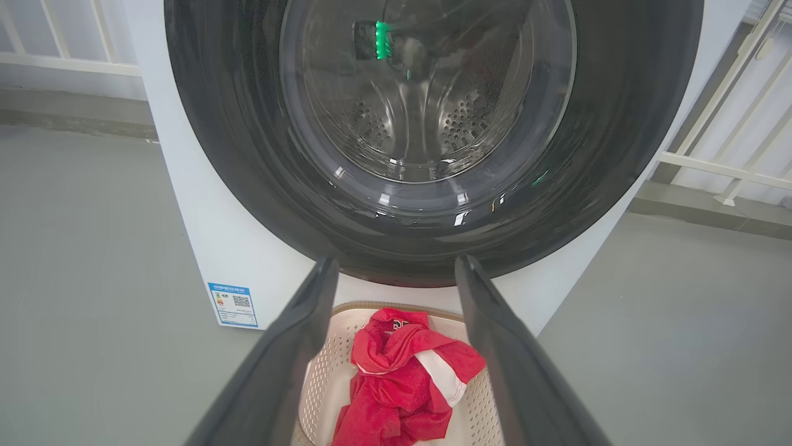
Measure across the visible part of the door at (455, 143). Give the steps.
True span ≈ 47.6 cm
Endpoints: (200, 143), (659, 143)
Span in pixels = 659 - 200 = 459 px
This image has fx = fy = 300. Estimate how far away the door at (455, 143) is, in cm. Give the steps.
Depth = focal length · true span / span in pixels = 300 · 47.6 / 459 = 31.1 cm
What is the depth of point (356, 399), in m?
0.430
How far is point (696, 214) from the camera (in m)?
1.184
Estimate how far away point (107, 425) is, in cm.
42.0
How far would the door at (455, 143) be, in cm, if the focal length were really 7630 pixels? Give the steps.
Depth = focal length · true span / span in pixels = 7630 · 47.6 / 459 = 791.3 cm
